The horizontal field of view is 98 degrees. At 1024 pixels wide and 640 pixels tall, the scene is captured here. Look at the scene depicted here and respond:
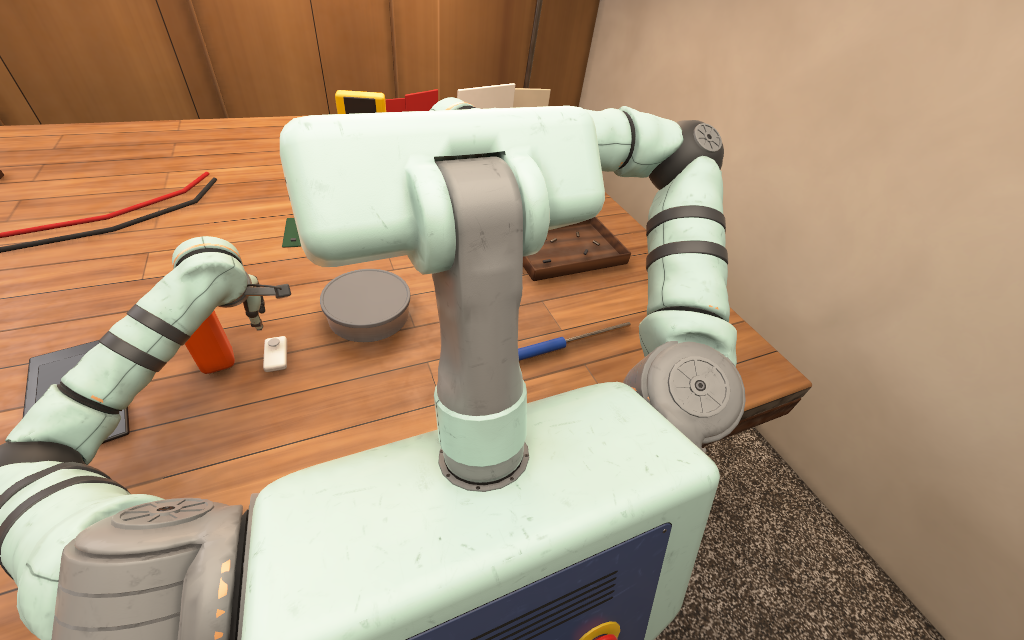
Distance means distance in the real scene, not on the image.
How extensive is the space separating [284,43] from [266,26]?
2.95 inches

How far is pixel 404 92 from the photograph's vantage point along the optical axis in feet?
6.69

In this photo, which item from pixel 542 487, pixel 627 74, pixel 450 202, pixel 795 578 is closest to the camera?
pixel 450 202

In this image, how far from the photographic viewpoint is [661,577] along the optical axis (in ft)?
1.18

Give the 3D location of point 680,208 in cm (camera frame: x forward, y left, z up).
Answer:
(49.9, -18.9, 12.5)

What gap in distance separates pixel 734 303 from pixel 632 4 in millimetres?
1350

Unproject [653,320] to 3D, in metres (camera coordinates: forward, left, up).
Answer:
(0.470, -0.150, -0.001)

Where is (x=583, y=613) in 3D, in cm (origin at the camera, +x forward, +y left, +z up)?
(32.9, -5.3, -21.8)

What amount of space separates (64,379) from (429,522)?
49.5 centimetres

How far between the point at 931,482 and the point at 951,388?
0.944 ft

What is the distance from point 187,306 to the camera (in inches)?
21.59

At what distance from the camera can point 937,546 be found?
125.2cm

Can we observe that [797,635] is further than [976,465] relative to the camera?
Yes

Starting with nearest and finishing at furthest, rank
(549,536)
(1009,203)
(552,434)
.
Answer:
(549,536)
(552,434)
(1009,203)

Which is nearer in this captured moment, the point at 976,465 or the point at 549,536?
the point at 549,536

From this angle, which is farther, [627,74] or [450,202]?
[627,74]

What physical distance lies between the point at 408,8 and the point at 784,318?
1.90m

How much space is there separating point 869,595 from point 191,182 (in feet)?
7.59

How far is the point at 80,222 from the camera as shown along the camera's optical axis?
1044mm

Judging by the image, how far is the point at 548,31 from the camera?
2106 millimetres

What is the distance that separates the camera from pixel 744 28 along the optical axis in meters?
1.47

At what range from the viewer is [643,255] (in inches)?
47.60

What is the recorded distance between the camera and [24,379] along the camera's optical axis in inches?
29.07
